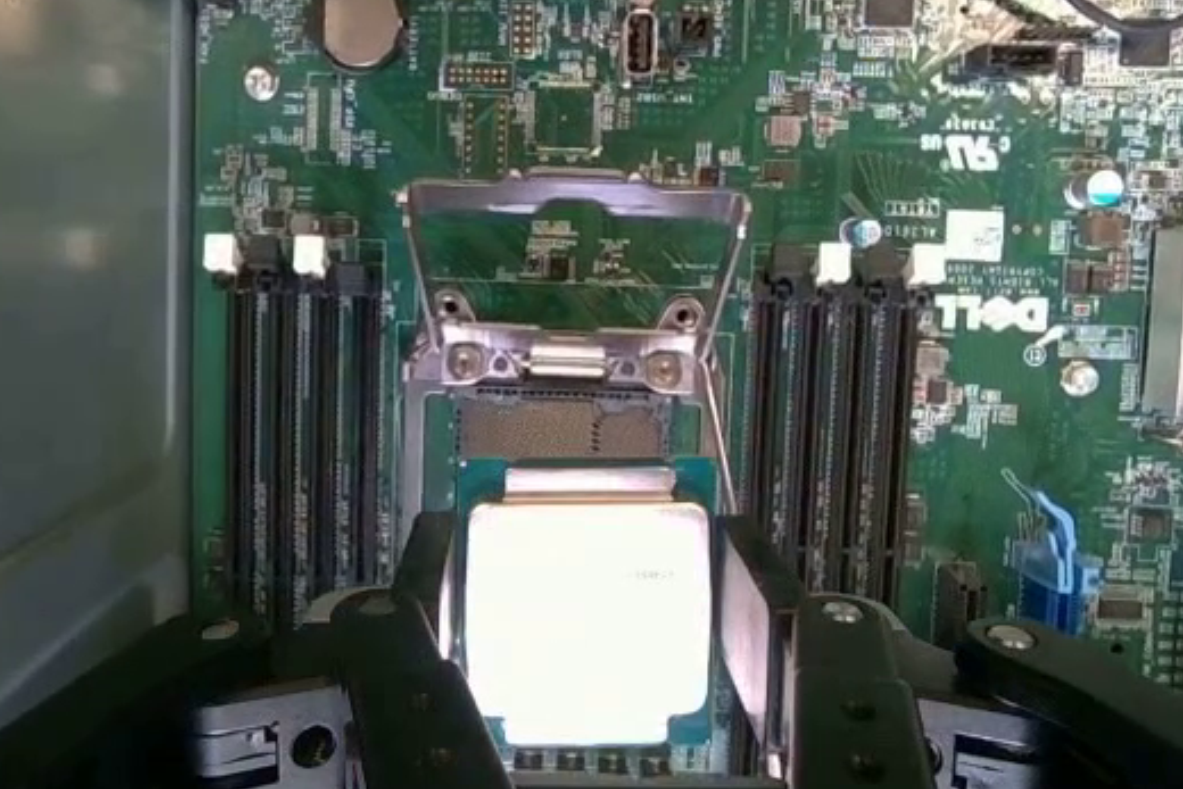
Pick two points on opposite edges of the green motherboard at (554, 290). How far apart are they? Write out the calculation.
Real span: about 22.5 cm
Edges: (196, 285), (1179, 299)
Apparent span = sqrt((1179 - 196)^2 + (299 - 285)^2) = 983 px
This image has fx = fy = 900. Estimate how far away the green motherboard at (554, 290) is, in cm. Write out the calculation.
Distance = focal length * real span / apparent span = 900 * 22.5 / 983 = 20.6 cm
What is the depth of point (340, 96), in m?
0.212
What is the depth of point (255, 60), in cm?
21.2
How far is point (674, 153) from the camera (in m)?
0.209
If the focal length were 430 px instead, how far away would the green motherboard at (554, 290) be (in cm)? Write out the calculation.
Distance = focal length * real span / apparent span = 430 * 22.5 / 983 = 9.8 cm
